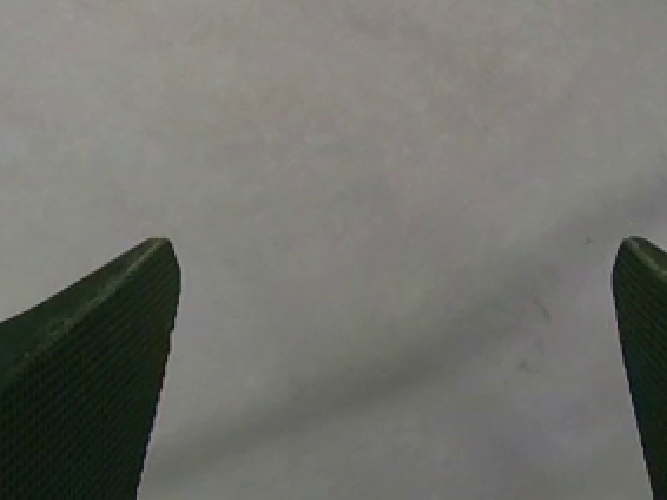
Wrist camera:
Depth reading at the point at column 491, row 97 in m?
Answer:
0.238 meters.
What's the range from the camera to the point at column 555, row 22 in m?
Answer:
0.234 meters.
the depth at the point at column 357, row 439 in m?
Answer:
0.249 meters.
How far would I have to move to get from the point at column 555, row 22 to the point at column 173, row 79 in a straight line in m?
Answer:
0.103 meters.
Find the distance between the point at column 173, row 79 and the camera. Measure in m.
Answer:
0.250 meters.
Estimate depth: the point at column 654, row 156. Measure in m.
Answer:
0.233 meters.
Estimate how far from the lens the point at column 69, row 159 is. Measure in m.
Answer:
0.256 meters.
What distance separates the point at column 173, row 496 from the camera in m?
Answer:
0.257 meters.
